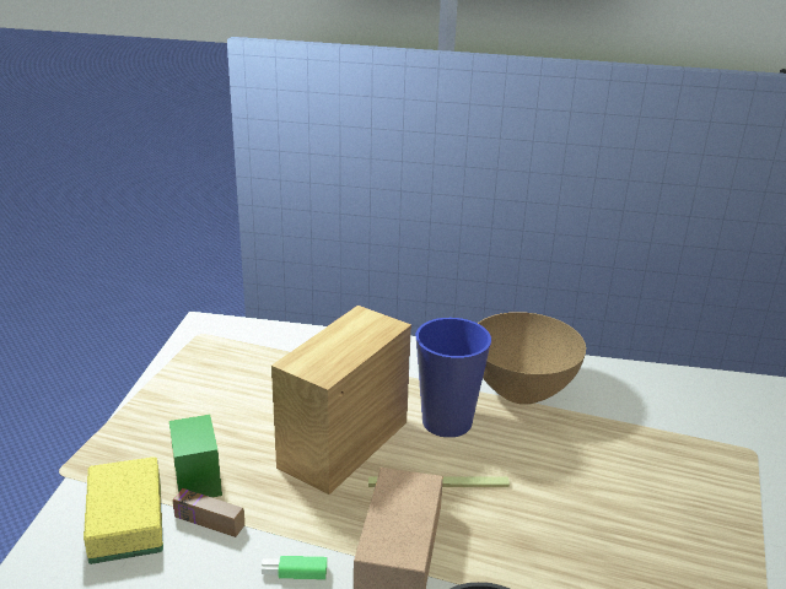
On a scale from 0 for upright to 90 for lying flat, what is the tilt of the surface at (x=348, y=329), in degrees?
90

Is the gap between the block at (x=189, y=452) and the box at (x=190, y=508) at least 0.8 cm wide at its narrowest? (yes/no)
No.

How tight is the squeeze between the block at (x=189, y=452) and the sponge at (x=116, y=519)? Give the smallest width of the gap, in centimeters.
1.5

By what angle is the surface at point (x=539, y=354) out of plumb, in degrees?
36

